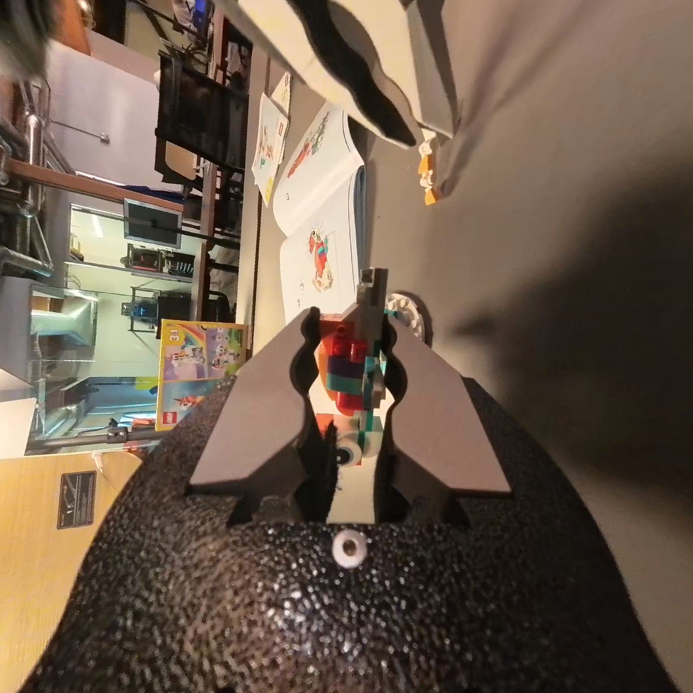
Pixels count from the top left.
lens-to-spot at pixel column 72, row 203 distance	4720 mm
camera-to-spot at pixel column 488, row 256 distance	144 mm
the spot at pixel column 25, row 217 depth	3957 mm
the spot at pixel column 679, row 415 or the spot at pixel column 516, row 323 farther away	the spot at pixel column 516, row 323
